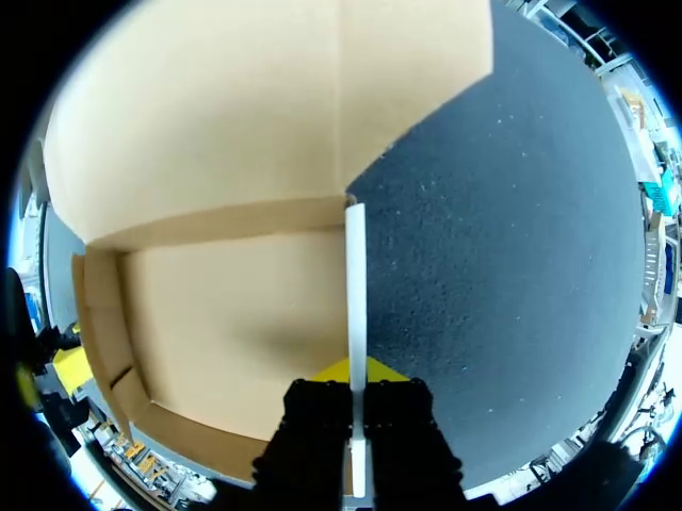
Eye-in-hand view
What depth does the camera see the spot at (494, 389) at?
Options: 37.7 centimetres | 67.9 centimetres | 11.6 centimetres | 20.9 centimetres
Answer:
11.6 centimetres
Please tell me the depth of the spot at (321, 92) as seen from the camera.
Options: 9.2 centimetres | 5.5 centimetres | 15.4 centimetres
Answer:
9.2 centimetres
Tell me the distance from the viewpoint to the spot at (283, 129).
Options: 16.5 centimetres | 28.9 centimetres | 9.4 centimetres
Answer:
9.4 centimetres
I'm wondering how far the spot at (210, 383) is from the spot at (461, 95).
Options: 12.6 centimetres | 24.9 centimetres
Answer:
24.9 centimetres
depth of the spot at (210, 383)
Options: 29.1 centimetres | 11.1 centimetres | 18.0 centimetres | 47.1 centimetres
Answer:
11.1 centimetres
